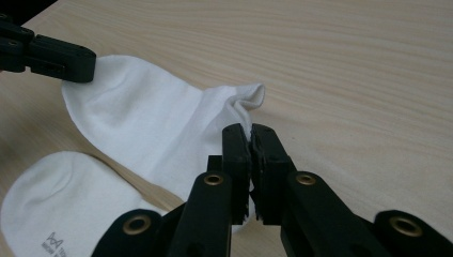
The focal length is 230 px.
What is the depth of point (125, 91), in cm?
18.4
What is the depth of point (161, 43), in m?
0.270
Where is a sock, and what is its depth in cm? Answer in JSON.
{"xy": [153, 120], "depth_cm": 19.2}
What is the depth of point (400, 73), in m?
0.180
